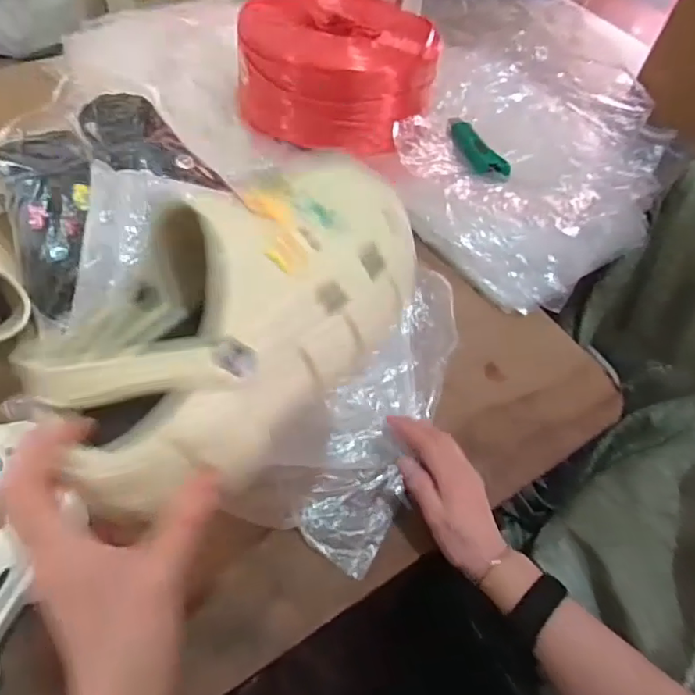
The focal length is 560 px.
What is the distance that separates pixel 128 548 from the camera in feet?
0.887

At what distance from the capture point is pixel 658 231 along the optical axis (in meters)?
0.787

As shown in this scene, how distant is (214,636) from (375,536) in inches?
6.11

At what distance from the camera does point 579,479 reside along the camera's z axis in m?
0.817

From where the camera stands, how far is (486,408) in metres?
0.591

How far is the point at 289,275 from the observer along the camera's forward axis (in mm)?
300

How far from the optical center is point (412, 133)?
729mm

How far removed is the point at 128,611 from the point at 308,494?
0.831 feet

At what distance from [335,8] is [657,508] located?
82.9cm

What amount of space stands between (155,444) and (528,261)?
50.9 centimetres

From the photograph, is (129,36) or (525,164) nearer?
(525,164)

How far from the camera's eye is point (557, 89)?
792 millimetres

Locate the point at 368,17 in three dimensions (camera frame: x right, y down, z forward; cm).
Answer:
(3.0, -46.2, 77.9)

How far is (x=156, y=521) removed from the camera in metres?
0.273

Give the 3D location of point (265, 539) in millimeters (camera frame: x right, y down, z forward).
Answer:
(-73, 171, 494)

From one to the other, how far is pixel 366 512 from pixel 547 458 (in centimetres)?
18.4

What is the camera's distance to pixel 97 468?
0.265m

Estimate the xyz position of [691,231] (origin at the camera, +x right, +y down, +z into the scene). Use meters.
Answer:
(0.454, -0.153, 0.737)

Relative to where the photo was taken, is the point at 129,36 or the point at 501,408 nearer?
the point at 501,408

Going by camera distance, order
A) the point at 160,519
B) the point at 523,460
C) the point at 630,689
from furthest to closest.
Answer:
1. the point at 523,460
2. the point at 630,689
3. the point at 160,519

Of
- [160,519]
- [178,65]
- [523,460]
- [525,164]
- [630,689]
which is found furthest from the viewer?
[178,65]

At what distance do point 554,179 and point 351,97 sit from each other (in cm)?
29.9

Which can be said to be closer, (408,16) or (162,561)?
(162,561)
